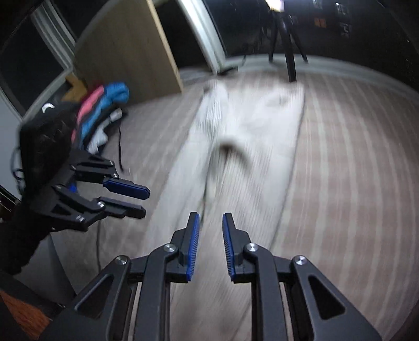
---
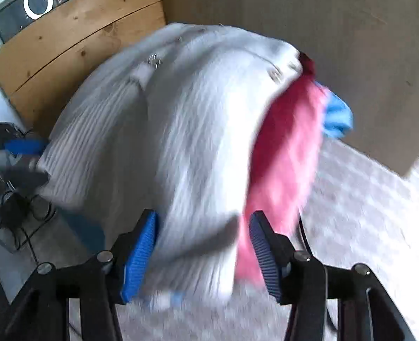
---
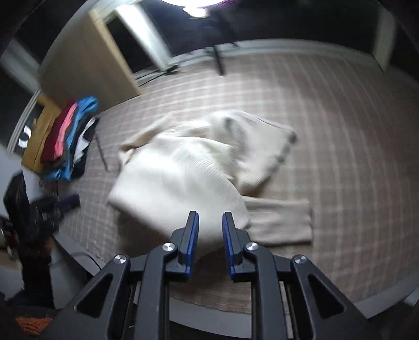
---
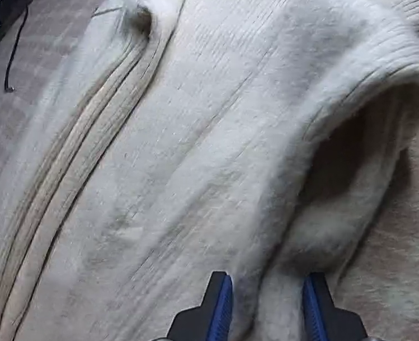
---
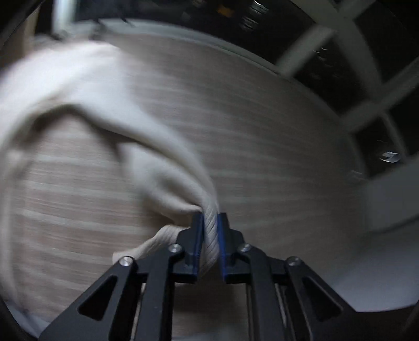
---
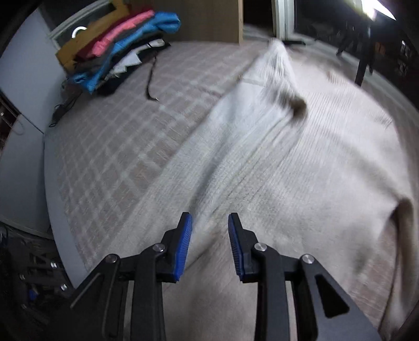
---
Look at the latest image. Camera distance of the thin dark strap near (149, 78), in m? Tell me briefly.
The camera is 0.298 m from the thin dark strap near (149, 78).

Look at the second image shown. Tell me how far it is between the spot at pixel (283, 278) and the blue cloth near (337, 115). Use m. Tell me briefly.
About 0.247 m, straight-line.

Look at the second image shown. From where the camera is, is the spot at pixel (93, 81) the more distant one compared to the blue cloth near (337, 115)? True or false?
False.

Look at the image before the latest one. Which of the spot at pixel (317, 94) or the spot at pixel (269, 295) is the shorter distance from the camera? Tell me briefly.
The spot at pixel (269, 295) is in front.

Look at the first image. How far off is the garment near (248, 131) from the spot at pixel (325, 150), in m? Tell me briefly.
Just about 0.108 m.

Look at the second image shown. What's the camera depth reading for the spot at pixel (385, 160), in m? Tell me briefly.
Maybe 0.291 m.

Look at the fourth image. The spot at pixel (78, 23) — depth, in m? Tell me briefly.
I'd estimate 0.360 m.

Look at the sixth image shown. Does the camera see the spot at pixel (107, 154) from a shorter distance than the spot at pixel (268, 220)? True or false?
False.

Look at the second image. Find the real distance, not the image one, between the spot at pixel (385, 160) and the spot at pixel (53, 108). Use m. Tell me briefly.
Estimated: 0.626 m.

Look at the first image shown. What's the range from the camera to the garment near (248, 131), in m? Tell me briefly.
The depth is 0.213 m.

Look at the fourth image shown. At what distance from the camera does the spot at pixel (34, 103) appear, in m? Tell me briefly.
The camera is 0.327 m from the spot at pixel (34, 103).

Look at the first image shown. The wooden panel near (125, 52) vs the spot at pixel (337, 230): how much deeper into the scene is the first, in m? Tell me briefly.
It's 0.225 m deeper.

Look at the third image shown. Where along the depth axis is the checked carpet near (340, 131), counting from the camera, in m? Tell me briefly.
Looks like 0.249 m.

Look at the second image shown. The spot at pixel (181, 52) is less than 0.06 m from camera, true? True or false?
False.

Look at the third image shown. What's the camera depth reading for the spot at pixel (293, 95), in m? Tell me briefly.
Roughly 0.311 m.

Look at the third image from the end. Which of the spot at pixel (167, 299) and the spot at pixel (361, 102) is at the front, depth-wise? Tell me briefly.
The spot at pixel (361, 102) is the nearer one.

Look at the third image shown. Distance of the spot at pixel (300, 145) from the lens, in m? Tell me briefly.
Somewhere near 0.267 m.

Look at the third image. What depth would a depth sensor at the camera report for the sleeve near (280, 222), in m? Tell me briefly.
About 0.238 m.

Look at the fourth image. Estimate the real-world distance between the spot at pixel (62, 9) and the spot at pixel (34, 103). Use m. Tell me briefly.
approx 0.182 m

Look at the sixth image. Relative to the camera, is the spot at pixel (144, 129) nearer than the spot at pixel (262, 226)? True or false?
False.

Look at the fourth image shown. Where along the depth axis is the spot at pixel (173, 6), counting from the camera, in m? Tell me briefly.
The spot at pixel (173, 6) sits about 0.194 m away.

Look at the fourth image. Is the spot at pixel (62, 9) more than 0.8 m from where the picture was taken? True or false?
False.

